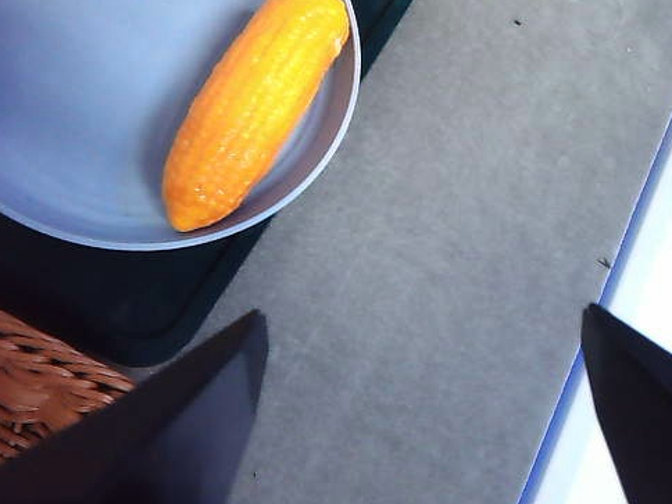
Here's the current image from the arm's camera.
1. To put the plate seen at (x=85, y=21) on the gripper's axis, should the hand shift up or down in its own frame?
up
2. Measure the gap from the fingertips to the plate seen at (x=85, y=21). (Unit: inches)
~10.9 in
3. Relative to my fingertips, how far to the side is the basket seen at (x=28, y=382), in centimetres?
left 15.3 cm
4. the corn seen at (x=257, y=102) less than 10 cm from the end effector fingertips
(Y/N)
N
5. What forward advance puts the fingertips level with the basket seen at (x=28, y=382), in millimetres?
~93 mm
